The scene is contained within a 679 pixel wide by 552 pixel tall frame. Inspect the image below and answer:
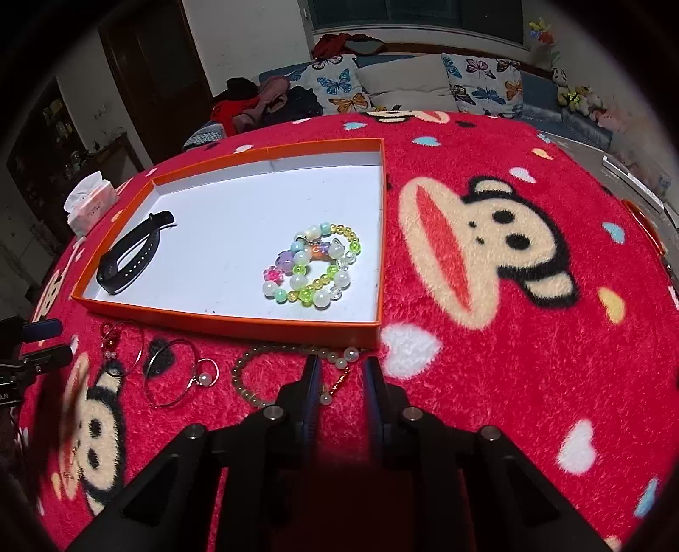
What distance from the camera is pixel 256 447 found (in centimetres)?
6.1

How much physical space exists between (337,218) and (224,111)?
139.6cm

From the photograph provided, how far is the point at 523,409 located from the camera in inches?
3.89

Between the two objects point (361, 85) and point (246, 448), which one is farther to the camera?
point (361, 85)

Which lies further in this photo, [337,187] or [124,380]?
[337,187]

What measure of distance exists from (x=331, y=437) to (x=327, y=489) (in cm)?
2.6

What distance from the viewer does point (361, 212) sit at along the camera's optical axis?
19.4cm

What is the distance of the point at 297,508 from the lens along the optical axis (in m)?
0.089

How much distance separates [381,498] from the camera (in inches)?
3.50

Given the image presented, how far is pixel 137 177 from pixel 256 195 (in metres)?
0.458

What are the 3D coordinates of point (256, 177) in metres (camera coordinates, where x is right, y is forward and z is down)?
(-0.091, 0.254, -0.127)

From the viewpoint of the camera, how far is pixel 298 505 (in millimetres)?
90

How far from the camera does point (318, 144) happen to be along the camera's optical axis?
0.225 m

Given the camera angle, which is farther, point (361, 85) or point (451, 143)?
point (361, 85)

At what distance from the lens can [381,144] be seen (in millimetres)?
211

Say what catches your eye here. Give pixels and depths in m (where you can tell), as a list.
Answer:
- pearl [205, 378]: 0.133 m
- multicolour bead bracelet [314, 265]
- tan bead bracelet [263, 373]
- red monkey-print blanket [509, 339]: 0.122 m

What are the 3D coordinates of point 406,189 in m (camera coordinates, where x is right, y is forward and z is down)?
(0.057, 0.207, -0.090)

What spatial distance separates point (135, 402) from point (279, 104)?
154.7cm
